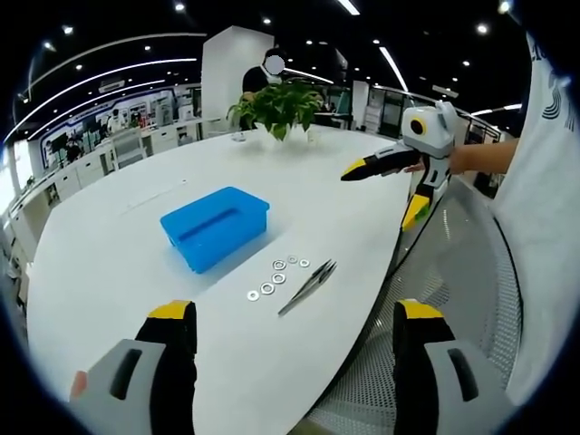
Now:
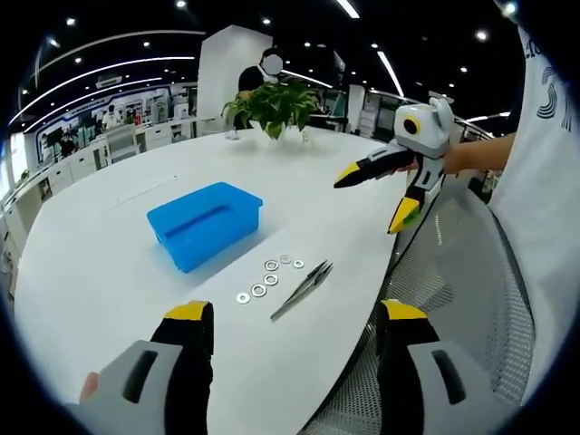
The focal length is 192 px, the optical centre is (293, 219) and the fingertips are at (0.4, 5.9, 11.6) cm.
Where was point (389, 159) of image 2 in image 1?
[395, 158]
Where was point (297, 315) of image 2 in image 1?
[302, 311]
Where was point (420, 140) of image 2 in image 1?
[426, 141]
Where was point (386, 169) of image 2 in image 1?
[392, 167]
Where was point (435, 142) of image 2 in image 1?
[440, 143]
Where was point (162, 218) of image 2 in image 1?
[175, 223]
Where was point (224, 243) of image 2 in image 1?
[234, 245]
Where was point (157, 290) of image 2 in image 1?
[170, 291]
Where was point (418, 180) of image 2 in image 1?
[426, 178]
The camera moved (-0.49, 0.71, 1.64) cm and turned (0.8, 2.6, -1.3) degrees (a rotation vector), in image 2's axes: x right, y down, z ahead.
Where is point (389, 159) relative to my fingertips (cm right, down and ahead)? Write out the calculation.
Same point in image 1: (395, 158)
Lens distortion: too large to triangulate
Depth ≈ 23.9 cm
Right of the camera ≈ 13.6 cm
Down from the camera ≈ -8.5 cm
From the fingertips = (right, down, depth) - fingertips = (13.6, -8.5, 23.9) - (0.4, 5.9, 11.6) = (13.2, -14.4, 12.3) cm
Would the fingertips close on that exact spot? no
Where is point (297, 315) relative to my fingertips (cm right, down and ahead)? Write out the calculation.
Same point in image 1: (302, 311)
Lens distortion: small
Without the rotation = (302, 311) rotated by (-0.8, -2.6, 1.3) degrees = (291, 314)
Shift in x = 291 - 297 = -6 px, too small to triangulate
Depth ≈ 19.9 cm
Right of the camera ≈ 0.4 cm
Down from the camera ≈ 10.9 cm
From the fingertips = (right, down, depth) - fingertips = (0.4, 10.9, 19.9) - (0.4, 5.9, 11.6) = (0.0, 5.0, 8.3) cm
Would the fingertips close on that exact spot? no
